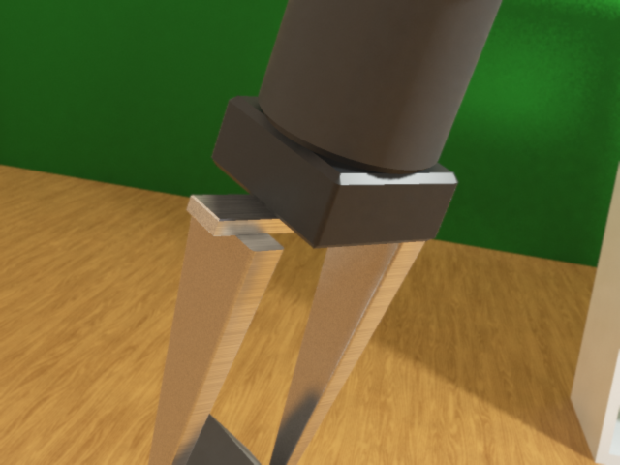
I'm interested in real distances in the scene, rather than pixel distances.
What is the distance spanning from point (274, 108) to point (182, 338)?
0.084 meters

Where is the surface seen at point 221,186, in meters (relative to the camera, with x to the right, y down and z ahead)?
(-0.260, -0.135, 3.217)

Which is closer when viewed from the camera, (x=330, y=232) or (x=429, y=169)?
(x=330, y=232)

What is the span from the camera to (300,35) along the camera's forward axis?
31.9cm

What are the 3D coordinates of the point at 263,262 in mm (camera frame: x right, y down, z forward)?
(-14, 9, 332)

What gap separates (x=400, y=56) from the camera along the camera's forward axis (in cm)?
30.8

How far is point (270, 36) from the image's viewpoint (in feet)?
10.259

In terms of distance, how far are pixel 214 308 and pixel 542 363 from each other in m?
1.792

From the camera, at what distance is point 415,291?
248.9 cm

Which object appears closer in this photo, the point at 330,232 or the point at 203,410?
the point at 330,232

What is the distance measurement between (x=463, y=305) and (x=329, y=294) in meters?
2.058

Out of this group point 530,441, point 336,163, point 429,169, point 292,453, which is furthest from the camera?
point 530,441

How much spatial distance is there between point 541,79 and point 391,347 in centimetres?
132.8

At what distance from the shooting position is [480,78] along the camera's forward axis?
10.111 ft

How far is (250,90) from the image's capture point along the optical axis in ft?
10.367

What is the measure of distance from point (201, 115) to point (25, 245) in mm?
969

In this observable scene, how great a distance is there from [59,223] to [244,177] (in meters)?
2.338

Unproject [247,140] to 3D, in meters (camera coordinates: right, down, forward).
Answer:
(-0.020, -0.029, 0.344)

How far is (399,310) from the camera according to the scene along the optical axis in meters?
2.290

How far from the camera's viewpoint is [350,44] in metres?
0.309

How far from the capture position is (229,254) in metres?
0.335

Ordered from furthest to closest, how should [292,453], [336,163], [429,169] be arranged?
[292,453]
[429,169]
[336,163]

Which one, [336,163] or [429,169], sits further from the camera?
[429,169]
